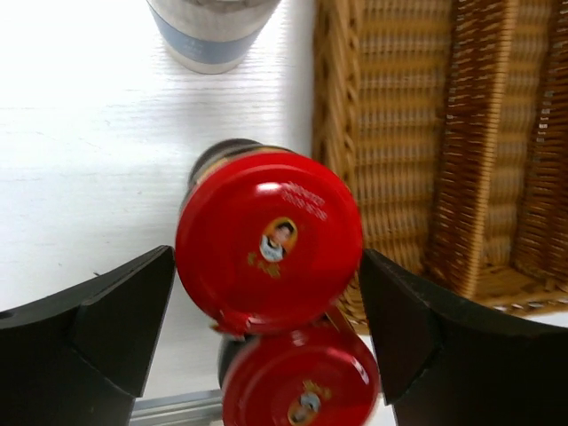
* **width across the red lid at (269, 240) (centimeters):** 6.3
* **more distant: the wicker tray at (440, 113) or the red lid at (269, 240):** wicker tray
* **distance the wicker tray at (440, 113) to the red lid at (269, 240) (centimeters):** 20.3
